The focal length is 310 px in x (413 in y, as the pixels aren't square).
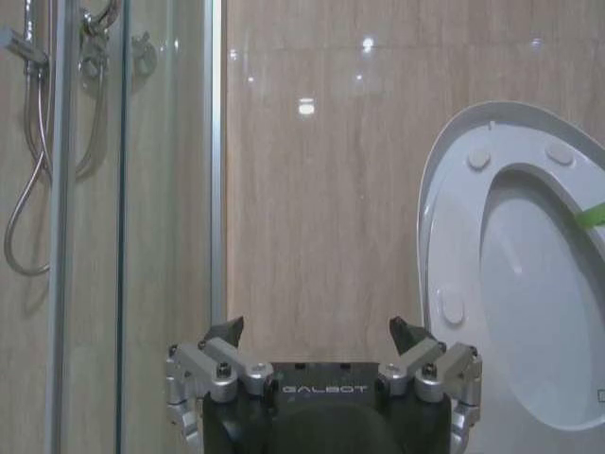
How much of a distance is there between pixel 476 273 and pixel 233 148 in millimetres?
621

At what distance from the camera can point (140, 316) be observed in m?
0.46

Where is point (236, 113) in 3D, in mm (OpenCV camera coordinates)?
(-183, -236, 841)

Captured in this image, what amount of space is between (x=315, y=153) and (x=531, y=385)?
0.58m

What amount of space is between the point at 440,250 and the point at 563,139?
301 millimetres

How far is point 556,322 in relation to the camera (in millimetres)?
482

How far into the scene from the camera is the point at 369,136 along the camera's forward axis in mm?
818

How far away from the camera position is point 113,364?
386 millimetres

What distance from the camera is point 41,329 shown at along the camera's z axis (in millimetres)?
759

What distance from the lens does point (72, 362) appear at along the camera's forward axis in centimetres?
34.0

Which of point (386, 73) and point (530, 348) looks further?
point (386, 73)

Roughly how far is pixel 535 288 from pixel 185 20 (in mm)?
796

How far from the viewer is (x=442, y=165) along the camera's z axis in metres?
0.55

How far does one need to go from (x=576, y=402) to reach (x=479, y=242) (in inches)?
8.56

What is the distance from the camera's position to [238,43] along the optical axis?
856mm

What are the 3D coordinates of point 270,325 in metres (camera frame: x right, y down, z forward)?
(-0.083, 0.184, 0.777)

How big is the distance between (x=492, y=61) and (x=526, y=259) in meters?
0.50

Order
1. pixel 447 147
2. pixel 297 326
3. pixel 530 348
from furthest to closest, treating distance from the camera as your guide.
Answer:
1. pixel 297 326
2. pixel 447 147
3. pixel 530 348

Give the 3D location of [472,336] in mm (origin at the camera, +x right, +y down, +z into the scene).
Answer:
(239, 115, 432)

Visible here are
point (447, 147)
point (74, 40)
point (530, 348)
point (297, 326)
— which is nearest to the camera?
point (74, 40)

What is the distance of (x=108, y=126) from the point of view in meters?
0.42

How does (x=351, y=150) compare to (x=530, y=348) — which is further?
(x=351, y=150)

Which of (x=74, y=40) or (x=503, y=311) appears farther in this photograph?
(x=503, y=311)
